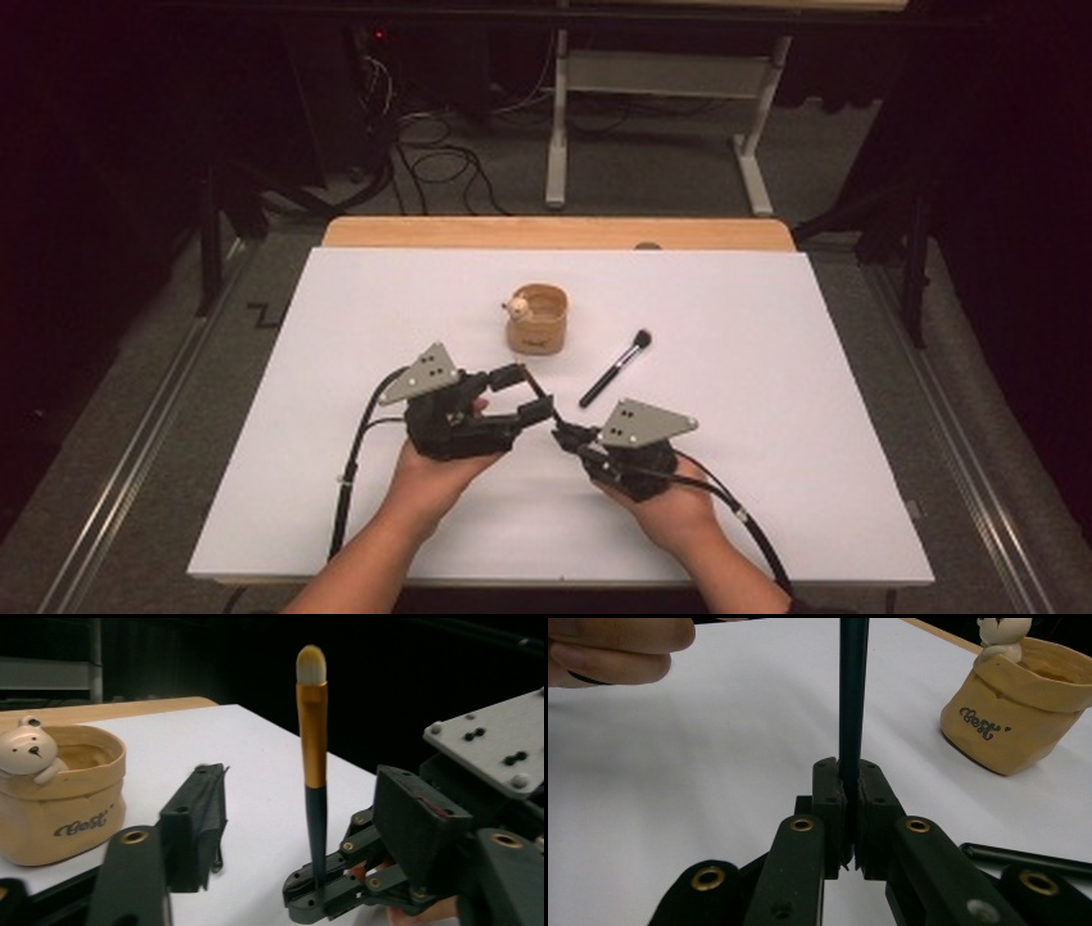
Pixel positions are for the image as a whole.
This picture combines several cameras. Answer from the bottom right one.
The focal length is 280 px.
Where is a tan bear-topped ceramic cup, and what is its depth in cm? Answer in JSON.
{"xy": [1017, 714], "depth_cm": 18.3}
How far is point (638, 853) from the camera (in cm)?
15.0
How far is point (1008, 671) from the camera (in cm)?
17.9
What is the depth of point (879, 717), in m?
0.259
